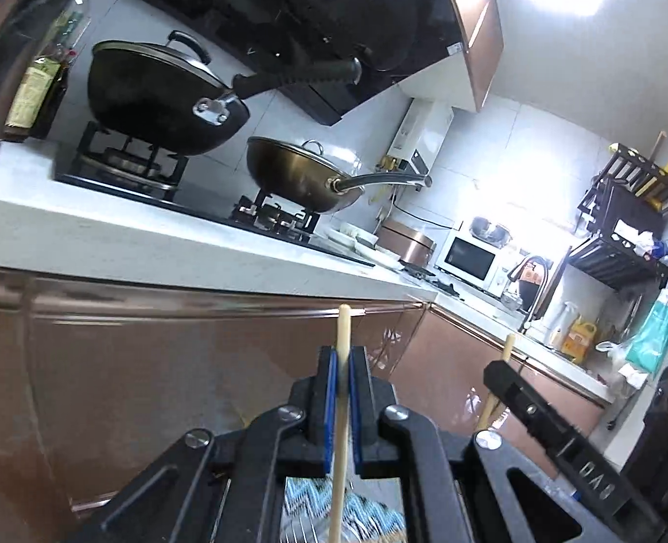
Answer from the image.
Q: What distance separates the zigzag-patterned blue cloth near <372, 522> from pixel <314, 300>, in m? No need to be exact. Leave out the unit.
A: 0.39
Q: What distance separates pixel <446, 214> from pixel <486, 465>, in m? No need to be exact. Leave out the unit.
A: 1.76
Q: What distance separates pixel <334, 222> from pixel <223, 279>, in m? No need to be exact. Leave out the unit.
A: 1.13
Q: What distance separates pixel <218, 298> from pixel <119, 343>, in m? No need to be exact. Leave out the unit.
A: 0.11
